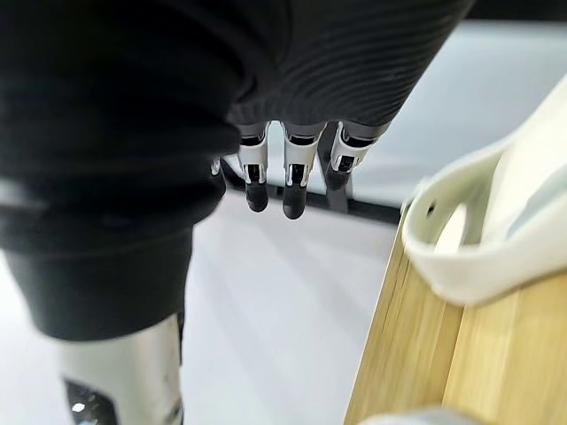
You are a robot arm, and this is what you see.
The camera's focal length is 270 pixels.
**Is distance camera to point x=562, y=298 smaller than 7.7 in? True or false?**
true

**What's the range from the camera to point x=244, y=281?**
I'd estimate 43.3 cm.

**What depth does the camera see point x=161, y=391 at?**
It's 6.7 cm away.

